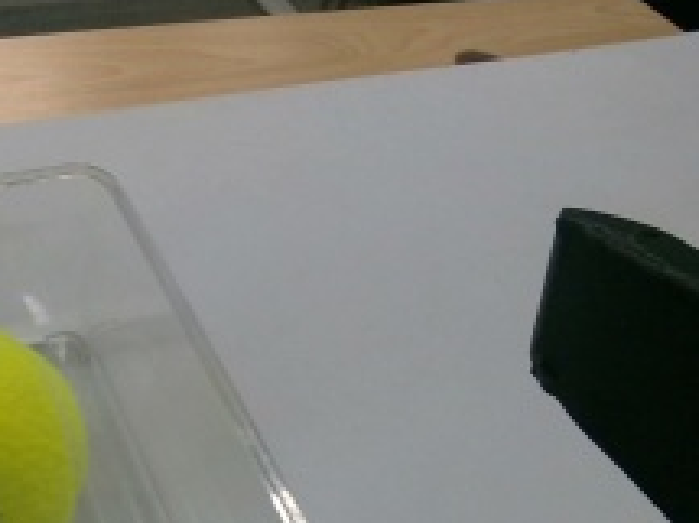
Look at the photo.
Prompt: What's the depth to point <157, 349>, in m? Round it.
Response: ~0.24 m.

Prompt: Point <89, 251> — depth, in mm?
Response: ~266 mm.

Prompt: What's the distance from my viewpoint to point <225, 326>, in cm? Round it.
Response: ~26 cm.

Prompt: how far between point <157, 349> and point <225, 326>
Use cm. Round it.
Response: ~3 cm.

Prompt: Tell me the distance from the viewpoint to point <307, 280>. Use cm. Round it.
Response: ~29 cm.

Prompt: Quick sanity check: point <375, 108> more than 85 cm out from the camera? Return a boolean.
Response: False

